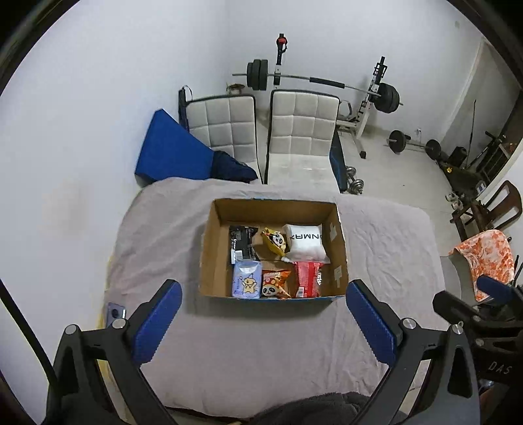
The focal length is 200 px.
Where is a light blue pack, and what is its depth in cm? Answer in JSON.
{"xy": [247, 282], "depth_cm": 47.7}
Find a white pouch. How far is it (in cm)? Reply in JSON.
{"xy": [305, 240], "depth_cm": 51.2}
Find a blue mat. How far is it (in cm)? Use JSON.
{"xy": [170, 150], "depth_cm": 72.0}
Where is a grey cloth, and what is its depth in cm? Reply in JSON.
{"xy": [261, 343], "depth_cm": 42.7}
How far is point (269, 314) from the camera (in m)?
0.47
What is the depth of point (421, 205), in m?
1.60
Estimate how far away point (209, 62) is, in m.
1.06
